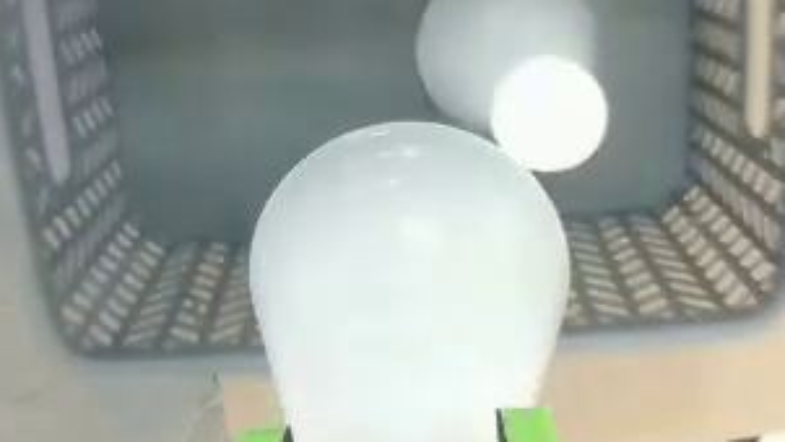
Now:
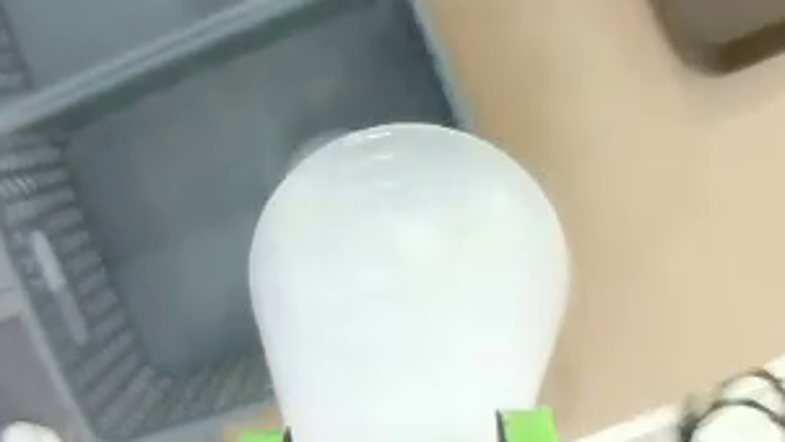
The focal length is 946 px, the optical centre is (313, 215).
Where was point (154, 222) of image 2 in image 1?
[201, 11]
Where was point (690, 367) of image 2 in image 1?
out of view
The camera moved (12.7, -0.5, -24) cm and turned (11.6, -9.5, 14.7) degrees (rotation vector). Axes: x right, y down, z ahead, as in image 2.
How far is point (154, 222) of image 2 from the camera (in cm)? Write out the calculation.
Same point in image 1: (201, 11)
Lens distortion: small
With the camera's turn undone = (201, 11) rotated by (-11.6, 9.5, -14.7) degrees = (335, 219)
Shift in x = 335 - 154 = 181 px
Pixels from centre = 335 - 313 = 22 px
Depth = (focal length * move right - pixels from centre * move ahead) / shift = (946 * 12.7 - 22 * (-24)) / 181 = (12014.2 - (-528)) / 181 = 12542.2 / 181 = 69.3 cm
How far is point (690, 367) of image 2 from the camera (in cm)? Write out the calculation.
Same point in image 1: out of view, so can't triangulate
Estimated depth ~ 65.5 cm
